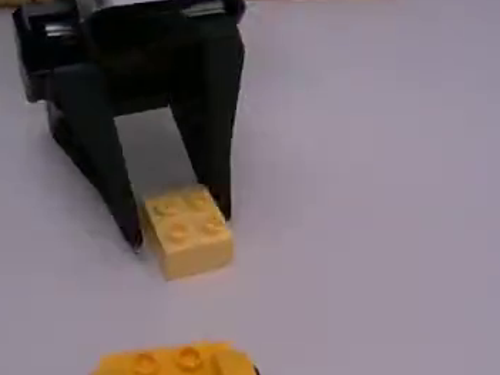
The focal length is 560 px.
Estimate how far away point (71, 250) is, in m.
0.26
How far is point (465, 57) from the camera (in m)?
0.40
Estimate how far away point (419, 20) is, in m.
0.43
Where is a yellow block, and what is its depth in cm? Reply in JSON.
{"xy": [188, 234], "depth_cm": 24.7}
